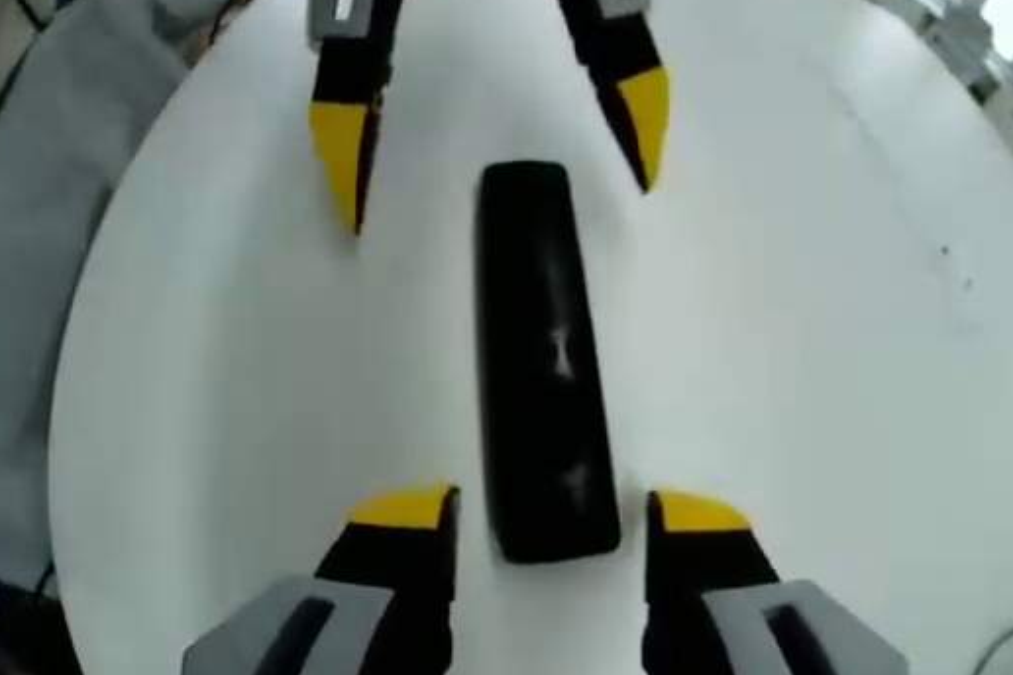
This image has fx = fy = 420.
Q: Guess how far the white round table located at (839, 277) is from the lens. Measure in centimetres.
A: 17.4 centimetres.
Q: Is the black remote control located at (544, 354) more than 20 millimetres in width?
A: Yep.
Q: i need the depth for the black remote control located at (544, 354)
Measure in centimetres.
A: 13.1 centimetres.
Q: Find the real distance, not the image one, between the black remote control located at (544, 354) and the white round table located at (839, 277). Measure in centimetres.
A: 15.8 centimetres.
